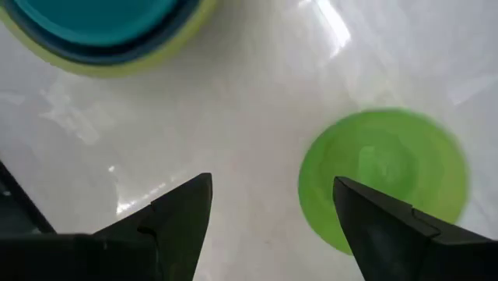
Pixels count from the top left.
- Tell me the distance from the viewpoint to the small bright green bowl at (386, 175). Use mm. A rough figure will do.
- roughly 205 millimeters
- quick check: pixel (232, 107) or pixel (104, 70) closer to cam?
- pixel (104, 70)
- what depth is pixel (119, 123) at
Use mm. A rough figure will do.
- roughly 256 millimeters
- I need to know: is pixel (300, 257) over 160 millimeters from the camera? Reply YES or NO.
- YES
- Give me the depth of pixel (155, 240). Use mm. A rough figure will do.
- roughly 57 millimeters
